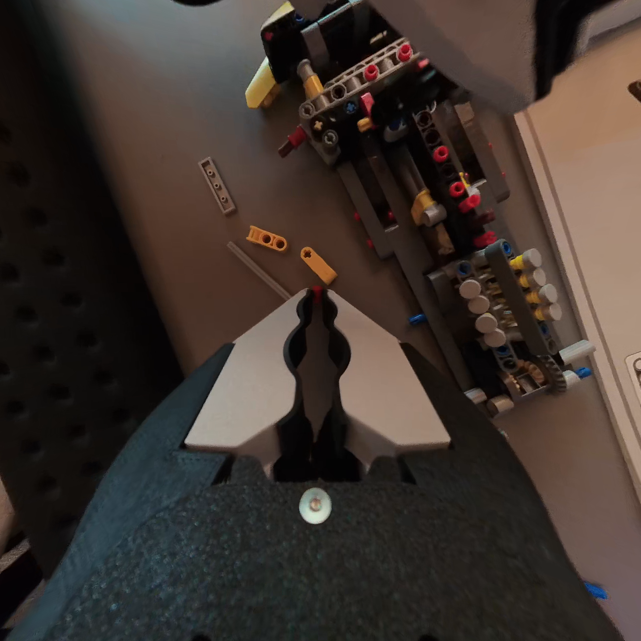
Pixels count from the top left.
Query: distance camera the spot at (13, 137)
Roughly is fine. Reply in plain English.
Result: 13 cm, roughly.
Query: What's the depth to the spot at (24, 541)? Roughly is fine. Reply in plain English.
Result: Looks like 27 cm.
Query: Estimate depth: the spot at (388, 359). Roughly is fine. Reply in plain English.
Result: 9 cm, roughly.
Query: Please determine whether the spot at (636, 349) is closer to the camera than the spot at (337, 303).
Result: no
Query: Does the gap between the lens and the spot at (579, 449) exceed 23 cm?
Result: no
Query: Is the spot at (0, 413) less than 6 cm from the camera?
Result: no
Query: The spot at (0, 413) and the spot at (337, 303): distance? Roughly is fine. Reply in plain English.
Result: Best guess: 18 cm.
